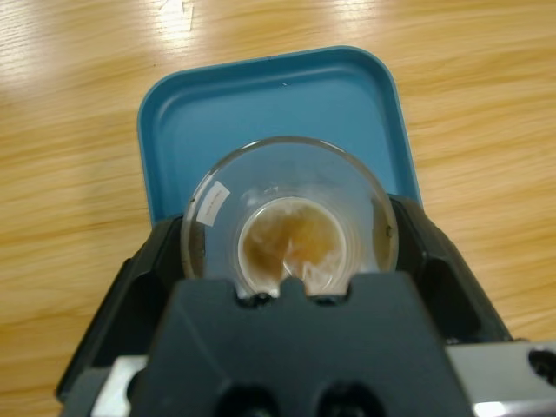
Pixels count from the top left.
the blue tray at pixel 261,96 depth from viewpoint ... 183 mm
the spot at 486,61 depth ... 188 mm
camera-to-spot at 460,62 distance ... 188 mm
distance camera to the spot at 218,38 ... 189 mm
